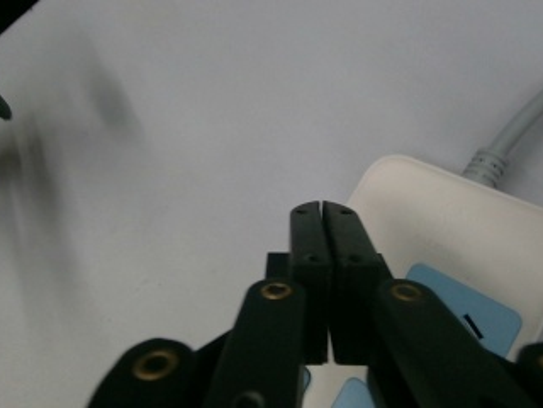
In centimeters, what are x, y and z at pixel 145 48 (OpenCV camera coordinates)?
(-9.2, -11.3, 26.9)

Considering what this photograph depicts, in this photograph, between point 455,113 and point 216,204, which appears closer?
point 455,113

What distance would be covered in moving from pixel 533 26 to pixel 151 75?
0.723ft

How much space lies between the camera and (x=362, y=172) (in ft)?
0.552

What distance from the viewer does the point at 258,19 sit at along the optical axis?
0.230m

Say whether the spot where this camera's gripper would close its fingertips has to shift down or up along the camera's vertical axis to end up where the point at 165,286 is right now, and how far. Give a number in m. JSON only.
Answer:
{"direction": "down", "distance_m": 0.034}

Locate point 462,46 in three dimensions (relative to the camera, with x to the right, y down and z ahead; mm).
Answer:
(89, -73, 168)

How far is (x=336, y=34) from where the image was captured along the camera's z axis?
0.201 m

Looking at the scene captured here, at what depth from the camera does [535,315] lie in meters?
0.101

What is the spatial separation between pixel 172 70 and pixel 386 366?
236mm

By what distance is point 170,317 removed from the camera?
0.186 metres

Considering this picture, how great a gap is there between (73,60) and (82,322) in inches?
8.40

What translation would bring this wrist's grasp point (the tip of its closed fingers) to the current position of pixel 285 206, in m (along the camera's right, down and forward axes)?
(-0.005, -0.007, 0.067)

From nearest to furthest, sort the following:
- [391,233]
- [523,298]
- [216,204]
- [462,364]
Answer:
1. [462,364]
2. [523,298]
3. [391,233]
4. [216,204]

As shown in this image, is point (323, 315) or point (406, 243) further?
point (406, 243)

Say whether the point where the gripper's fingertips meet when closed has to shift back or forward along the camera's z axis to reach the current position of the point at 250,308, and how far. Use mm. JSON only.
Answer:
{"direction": "back", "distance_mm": 49}

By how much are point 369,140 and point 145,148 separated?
0.458ft

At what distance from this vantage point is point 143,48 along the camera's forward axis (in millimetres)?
270

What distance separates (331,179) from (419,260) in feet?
0.216

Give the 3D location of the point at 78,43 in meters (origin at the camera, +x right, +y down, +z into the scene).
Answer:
(-0.160, -0.133, 0.309)

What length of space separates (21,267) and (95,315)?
0.263 ft

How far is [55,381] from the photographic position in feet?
0.664

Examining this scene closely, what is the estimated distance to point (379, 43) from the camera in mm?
188

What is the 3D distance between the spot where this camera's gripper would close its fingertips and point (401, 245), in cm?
3.4

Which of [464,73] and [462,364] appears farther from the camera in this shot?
[464,73]

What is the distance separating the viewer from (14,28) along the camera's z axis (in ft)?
1.207

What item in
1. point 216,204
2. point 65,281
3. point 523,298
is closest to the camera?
point 523,298
